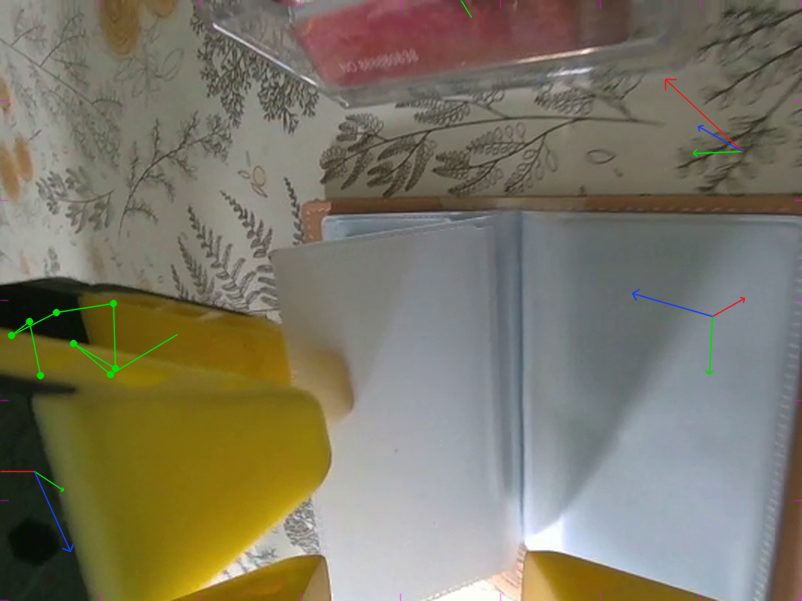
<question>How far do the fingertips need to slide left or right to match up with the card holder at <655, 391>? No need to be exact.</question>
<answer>right: 5 centimetres</answer>
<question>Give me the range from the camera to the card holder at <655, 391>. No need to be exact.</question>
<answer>13 centimetres</answer>
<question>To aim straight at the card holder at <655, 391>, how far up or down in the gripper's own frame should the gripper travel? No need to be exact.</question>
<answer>up: 1 centimetre</answer>
